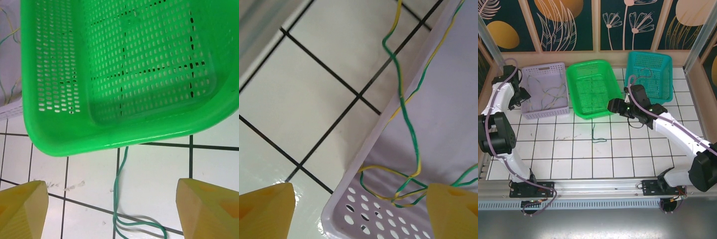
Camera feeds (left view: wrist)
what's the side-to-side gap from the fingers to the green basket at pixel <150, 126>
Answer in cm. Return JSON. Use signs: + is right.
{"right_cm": 3.4}
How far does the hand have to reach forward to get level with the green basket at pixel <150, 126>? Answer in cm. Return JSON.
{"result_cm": 8.8}
